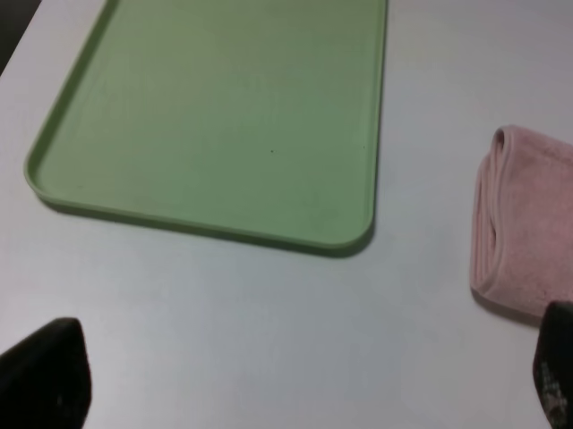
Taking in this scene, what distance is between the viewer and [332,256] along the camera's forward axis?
0.402 meters

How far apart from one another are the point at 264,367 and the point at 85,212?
17.5 centimetres

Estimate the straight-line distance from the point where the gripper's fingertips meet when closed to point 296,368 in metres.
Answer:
0.241

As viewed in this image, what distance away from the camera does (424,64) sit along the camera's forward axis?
52.9 centimetres

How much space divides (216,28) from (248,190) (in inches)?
7.56

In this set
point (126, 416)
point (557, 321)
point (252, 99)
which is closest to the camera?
point (557, 321)

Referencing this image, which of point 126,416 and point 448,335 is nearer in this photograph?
point 126,416

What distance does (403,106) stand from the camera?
0.495 m

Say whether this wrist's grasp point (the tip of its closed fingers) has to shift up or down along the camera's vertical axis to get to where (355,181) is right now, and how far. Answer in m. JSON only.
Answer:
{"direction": "up", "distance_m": 0.060}

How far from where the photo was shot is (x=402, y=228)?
1.386 ft

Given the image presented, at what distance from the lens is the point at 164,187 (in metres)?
0.419

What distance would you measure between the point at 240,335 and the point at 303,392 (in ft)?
0.183

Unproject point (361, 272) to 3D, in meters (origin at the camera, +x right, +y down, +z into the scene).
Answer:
(0.052, 0.040, 0.398)

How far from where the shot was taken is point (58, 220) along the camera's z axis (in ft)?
1.303

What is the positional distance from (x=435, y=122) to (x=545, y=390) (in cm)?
39.6

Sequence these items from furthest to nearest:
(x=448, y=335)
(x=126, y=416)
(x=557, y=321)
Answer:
(x=448, y=335), (x=126, y=416), (x=557, y=321)

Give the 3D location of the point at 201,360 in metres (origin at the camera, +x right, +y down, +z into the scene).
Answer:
(-0.057, 0.092, 0.352)

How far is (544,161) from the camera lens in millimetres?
433

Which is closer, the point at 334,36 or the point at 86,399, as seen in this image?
the point at 86,399

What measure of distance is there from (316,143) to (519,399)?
0.243 meters

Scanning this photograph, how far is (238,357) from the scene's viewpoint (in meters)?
0.355

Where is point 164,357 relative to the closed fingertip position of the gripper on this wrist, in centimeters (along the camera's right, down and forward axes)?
(-8.5, 5.9, 22.7)

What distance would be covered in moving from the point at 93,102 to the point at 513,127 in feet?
1.127

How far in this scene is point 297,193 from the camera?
42.7 centimetres

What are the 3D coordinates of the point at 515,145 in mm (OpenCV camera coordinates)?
(174, -57, 426)

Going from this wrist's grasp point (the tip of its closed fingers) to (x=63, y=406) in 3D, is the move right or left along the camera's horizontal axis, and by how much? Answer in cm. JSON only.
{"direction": "left", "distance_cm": 5.0}

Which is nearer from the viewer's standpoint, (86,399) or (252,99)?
(86,399)
